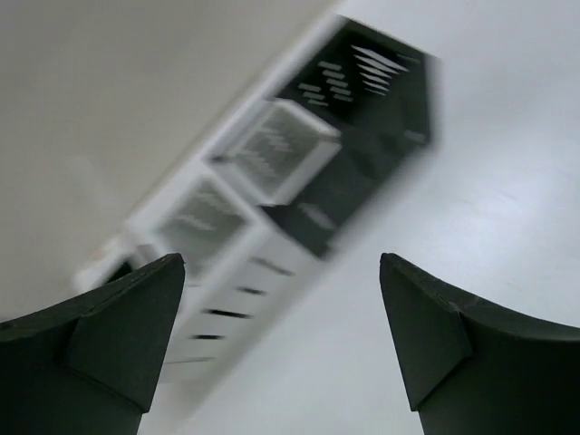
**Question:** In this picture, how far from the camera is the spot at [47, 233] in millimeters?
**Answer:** About 477mm from the camera.

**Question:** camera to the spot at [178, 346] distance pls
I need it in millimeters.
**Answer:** Close to 334mm.

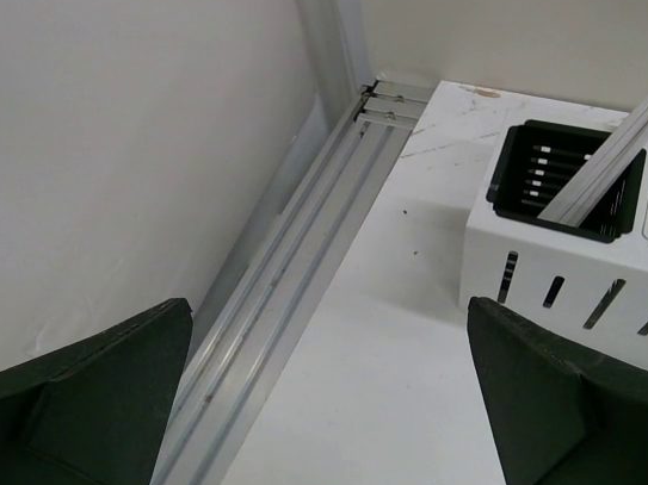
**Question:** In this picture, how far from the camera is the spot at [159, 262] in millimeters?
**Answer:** About 441mm from the camera.

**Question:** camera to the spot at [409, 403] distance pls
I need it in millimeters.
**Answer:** Close to 358mm.

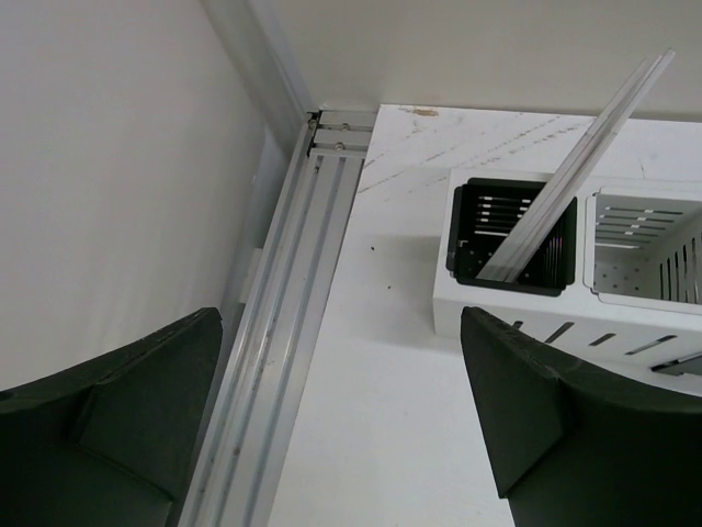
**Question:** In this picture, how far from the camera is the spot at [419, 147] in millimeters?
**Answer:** About 496mm from the camera.

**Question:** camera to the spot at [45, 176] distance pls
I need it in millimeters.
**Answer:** Close to 293mm.

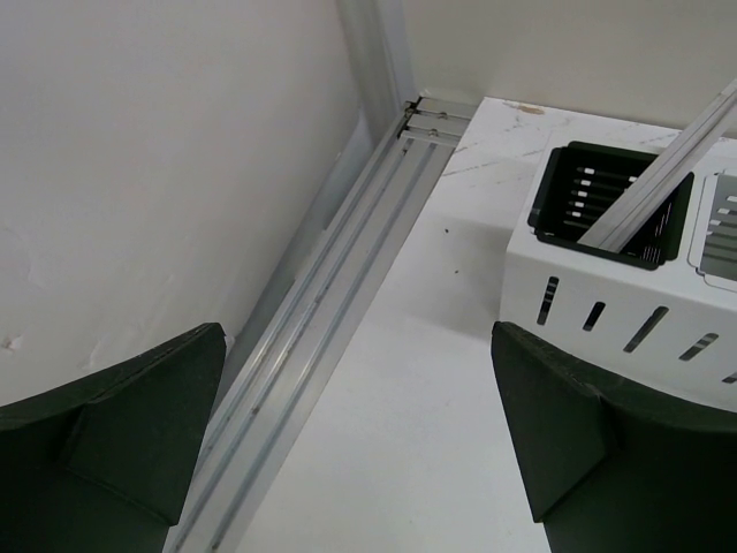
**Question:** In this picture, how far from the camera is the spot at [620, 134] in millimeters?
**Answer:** About 463mm from the camera.

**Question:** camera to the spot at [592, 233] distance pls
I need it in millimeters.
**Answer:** Close to 317mm.

